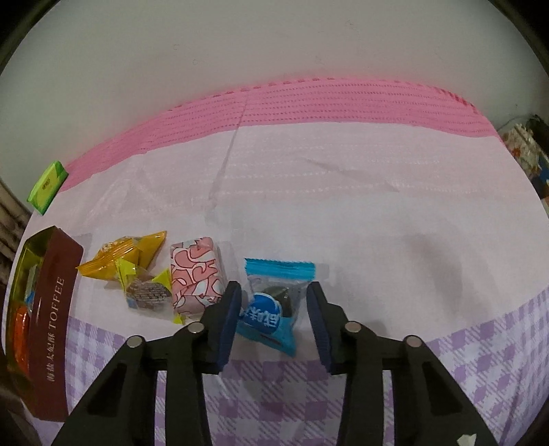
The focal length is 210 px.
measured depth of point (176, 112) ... 12.8 inches
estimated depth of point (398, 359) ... 2.4 inches
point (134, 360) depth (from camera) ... 2.1 inches
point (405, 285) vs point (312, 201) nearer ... point (405, 285)
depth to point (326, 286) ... 5.2 inches
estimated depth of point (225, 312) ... 3.6 inches
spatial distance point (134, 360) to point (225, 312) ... 1.9 inches
